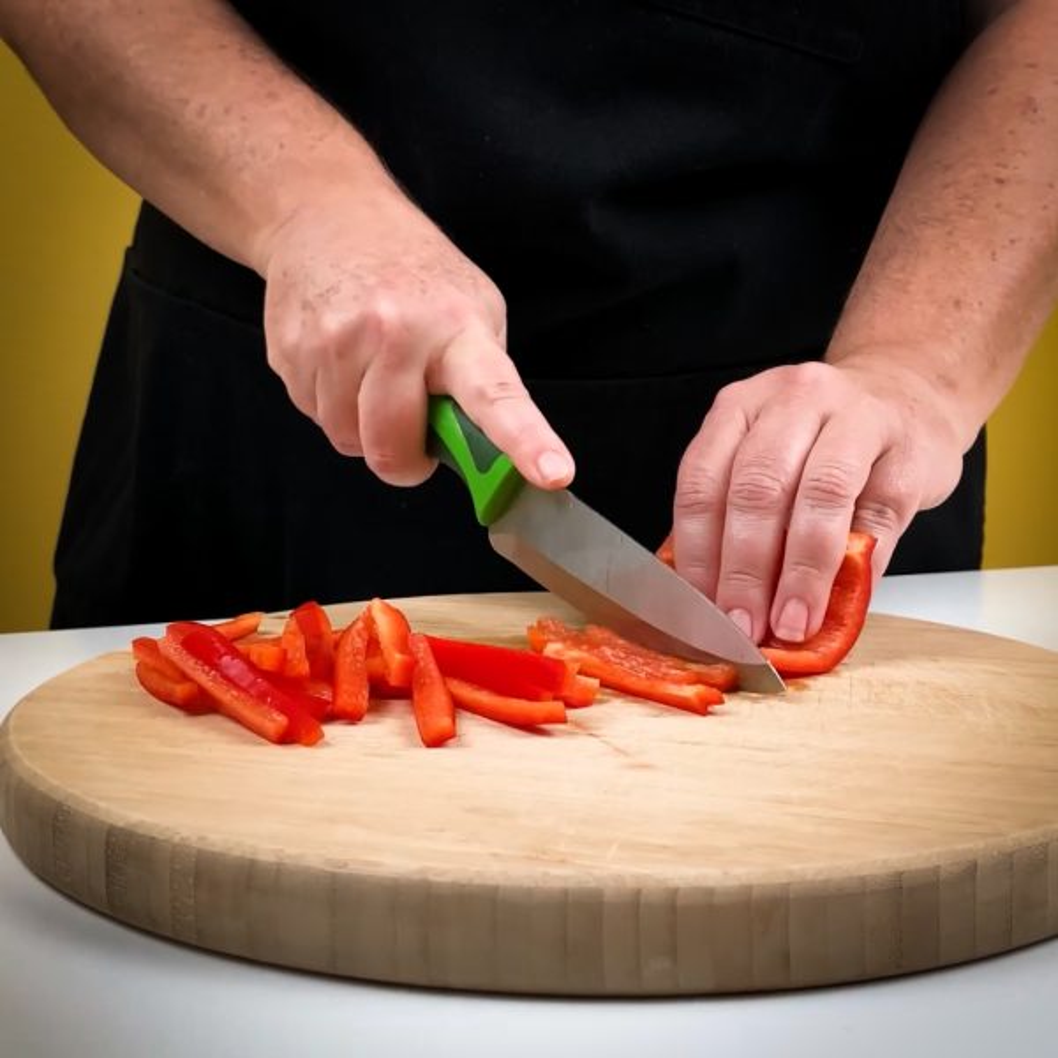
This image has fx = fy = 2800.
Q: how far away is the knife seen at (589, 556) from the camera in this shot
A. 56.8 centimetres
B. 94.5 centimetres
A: B. 94.5 centimetres
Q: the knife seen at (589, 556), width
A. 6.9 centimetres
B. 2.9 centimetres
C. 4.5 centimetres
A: B. 2.9 centimetres
